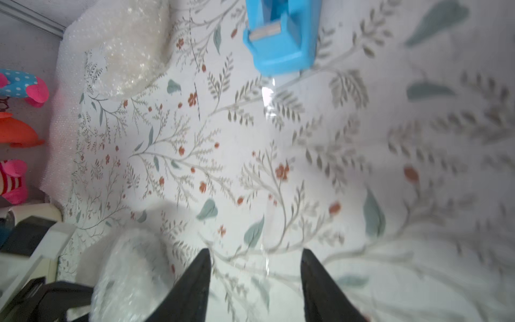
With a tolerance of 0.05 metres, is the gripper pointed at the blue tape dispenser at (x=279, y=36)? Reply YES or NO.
NO
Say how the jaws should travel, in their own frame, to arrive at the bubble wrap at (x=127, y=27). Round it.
left by 16 centimetres; up by 12 centimetres; forward by 21 centimetres
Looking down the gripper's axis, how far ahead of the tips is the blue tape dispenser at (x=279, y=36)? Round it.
about 8 centimetres
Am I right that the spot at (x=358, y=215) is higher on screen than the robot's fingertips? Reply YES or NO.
YES
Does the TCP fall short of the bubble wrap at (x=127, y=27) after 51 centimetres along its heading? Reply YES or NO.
NO
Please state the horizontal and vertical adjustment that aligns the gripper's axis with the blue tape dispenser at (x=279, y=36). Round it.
right by 2 centimetres; up by 10 centimetres
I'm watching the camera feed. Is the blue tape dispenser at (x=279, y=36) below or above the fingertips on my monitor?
above
